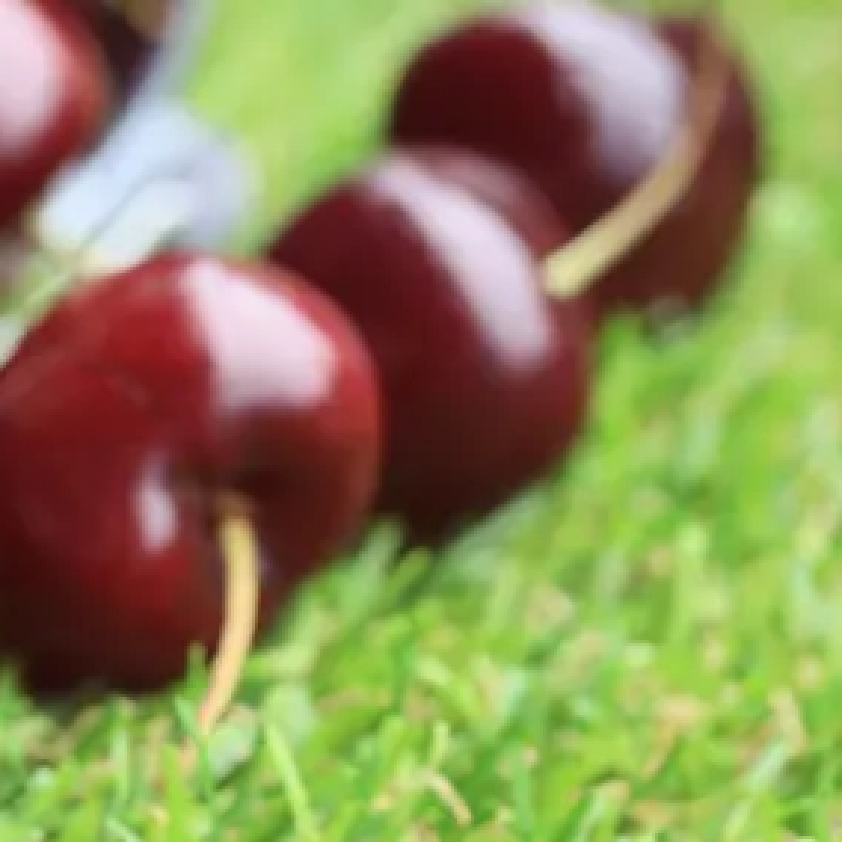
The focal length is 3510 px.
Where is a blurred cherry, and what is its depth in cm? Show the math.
Position in the image: (167, 466)
Edges: (13, 656), (309, 289)
Span in the image = sqrt((309 - 13)^2 + (656 - 289)^2) = 471 px
True span: about 3.0 cm
Distance = focal length * true span / span in the image = 3510 * 3.0 / 471 = 22.4 cm
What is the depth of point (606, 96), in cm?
28.1
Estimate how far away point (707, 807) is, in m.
0.22
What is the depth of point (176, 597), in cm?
22.4
